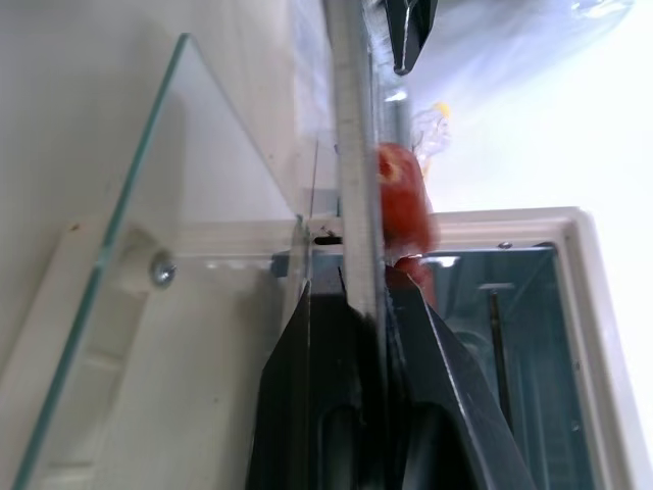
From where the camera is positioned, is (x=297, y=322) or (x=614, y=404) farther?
(x=614, y=404)

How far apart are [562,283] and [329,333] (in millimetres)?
217

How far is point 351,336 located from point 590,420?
7.91 inches

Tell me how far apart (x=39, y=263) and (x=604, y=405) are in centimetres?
24.8

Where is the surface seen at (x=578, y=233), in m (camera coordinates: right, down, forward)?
(0.149, -0.006, 0.231)

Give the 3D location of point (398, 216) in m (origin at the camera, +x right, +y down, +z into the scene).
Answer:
(0.019, -0.007, 0.099)

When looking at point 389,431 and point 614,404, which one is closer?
point 389,431

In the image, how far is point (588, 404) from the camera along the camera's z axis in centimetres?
20.1

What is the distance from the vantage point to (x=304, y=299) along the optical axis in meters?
0.074

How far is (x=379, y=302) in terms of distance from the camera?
0.213 ft

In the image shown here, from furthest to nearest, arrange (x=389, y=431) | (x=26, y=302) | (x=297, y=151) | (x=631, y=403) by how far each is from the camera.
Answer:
1. (x=297, y=151)
2. (x=631, y=403)
3. (x=26, y=302)
4. (x=389, y=431)

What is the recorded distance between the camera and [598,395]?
0.650 ft

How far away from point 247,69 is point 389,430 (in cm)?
28.7

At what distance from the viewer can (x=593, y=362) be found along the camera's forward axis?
20.4cm

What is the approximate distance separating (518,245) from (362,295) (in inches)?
8.86

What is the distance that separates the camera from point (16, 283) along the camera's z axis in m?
0.118

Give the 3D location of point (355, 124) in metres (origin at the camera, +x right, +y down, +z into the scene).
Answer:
(0.005, -0.018, 0.061)

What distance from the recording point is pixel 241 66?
0.928 ft

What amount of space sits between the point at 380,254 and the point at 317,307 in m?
0.015

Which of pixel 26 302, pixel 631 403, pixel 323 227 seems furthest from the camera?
pixel 323 227

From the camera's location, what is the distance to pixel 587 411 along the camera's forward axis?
201mm

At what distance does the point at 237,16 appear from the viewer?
27.9 centimetres

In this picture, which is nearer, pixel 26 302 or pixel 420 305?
pixel 420 305
